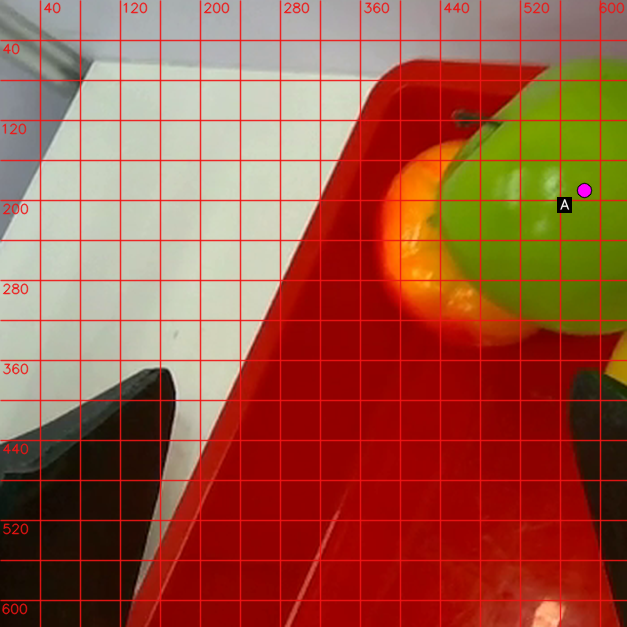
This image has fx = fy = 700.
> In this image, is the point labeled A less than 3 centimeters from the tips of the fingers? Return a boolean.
False
